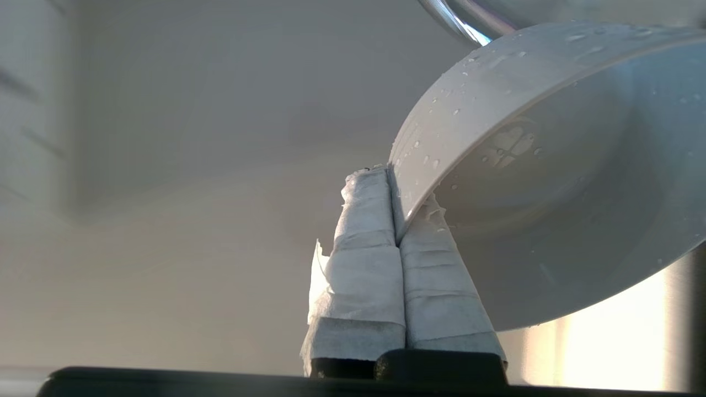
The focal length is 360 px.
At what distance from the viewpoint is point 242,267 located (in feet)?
1.773

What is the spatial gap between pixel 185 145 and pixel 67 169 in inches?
6.52

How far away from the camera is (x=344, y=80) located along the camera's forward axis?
53.1cm

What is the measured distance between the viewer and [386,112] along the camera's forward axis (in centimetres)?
53.1

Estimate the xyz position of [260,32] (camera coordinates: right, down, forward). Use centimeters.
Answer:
(-14.2, -25.2, 53.4)

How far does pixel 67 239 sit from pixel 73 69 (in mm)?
255

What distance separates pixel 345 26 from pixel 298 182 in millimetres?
243

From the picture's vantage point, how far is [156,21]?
1.764 ft

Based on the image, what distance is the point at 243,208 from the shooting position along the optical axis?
1.770 feet

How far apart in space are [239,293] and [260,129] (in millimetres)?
251

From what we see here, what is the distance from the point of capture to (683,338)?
368 millimetres

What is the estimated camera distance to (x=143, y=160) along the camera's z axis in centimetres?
54.4

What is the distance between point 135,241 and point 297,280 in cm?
25.6

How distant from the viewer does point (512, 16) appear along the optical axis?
530 mm

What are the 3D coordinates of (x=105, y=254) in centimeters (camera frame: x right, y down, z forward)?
(-38.4, 8.4, 54.5)

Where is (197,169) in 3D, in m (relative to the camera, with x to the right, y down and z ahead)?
(-0.239, -0.048, 0.541)

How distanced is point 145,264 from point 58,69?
0.303 meters

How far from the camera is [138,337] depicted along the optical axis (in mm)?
552
